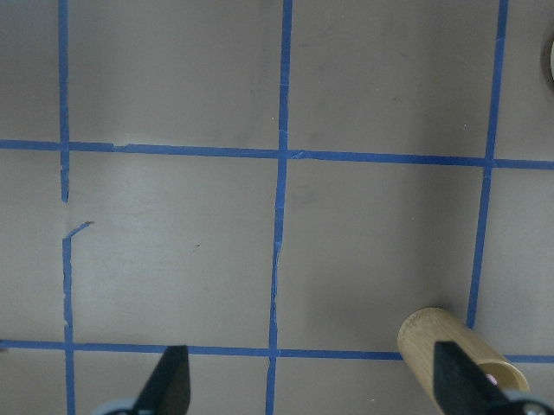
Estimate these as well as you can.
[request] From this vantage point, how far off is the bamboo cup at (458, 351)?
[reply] approximately 134 mm
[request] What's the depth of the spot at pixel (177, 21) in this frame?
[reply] approximately 436 mm
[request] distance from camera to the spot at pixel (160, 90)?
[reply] approximately 445 mm
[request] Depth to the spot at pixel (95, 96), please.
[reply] approximately 445 mm
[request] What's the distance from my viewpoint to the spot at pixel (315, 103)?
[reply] approximately 450 mm
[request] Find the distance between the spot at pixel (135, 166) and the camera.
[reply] approximately 456 mm
